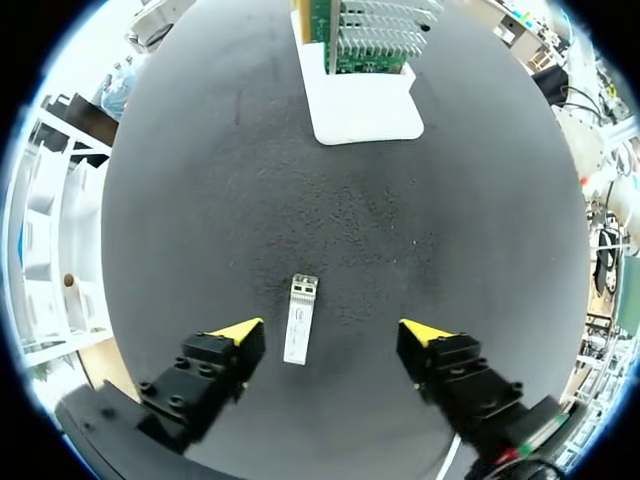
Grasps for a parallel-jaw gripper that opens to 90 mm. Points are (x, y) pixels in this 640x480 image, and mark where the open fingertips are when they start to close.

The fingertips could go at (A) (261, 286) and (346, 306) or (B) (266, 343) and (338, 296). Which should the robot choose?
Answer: A

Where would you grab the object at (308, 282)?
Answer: [[271, 316], [328, 327]]

